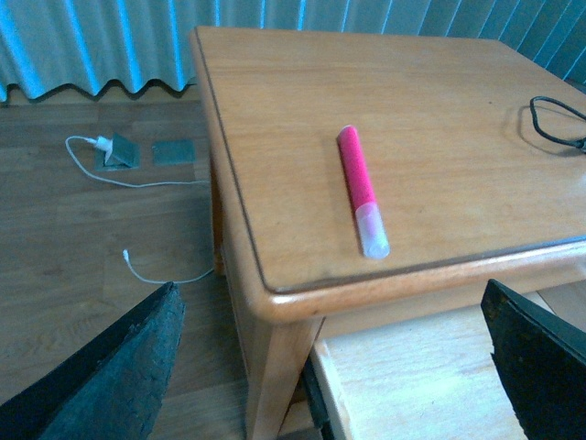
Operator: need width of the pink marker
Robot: 16 mm
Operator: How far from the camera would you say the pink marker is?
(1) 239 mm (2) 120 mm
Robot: 1
